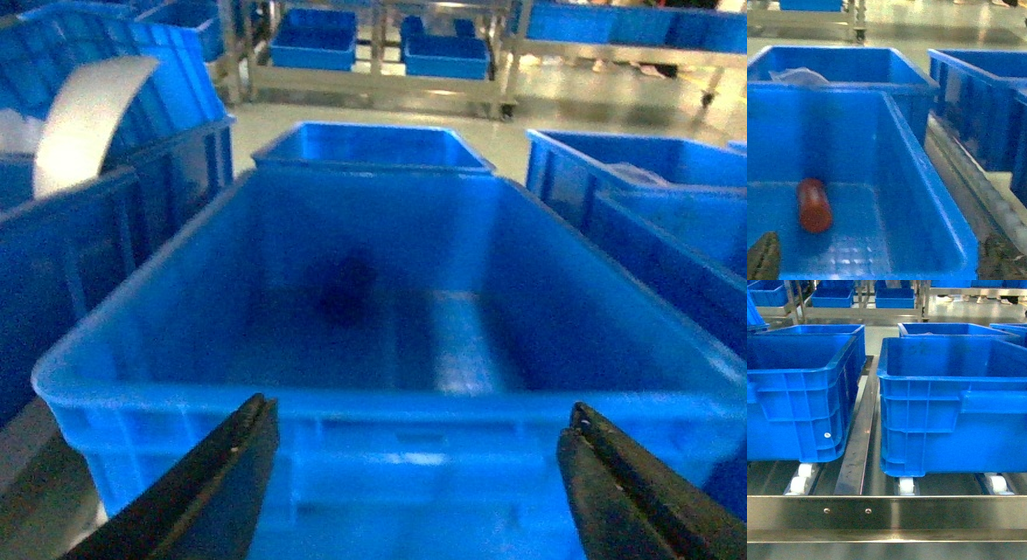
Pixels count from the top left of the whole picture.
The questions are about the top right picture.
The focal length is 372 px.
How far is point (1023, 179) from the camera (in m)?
0.59
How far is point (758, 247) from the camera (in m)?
0.09
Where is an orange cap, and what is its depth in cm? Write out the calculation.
Position in the image: (814, 203)
Edge pixels: (798, 207), (829, 204)
Apparent span = √((829 − 798)² + (207 − 204)²) = 31 px
True span ≈ 4.0 cm
Distance from the camera = focal length × true span ÷ apparent span = 372 × 4.0 ÷ 31 = 48.0 cm
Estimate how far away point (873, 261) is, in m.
0.45
